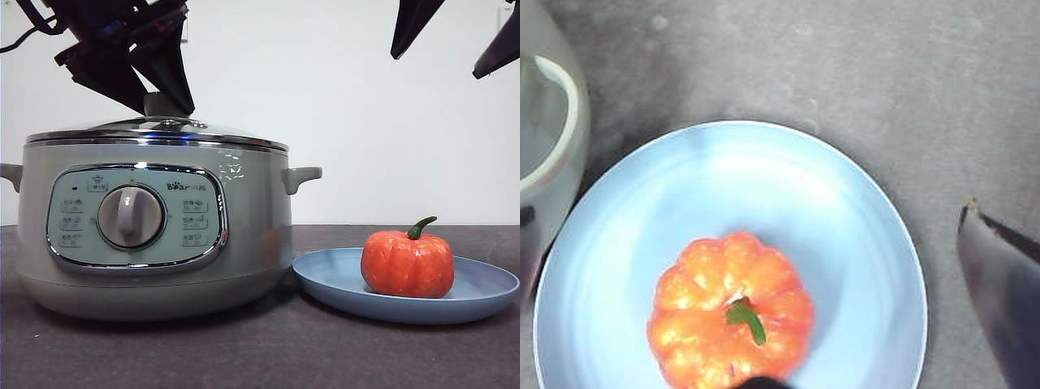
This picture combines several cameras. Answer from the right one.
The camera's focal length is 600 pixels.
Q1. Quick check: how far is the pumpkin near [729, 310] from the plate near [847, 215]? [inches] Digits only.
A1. 3.9

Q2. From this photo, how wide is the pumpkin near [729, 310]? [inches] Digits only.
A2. 2.9

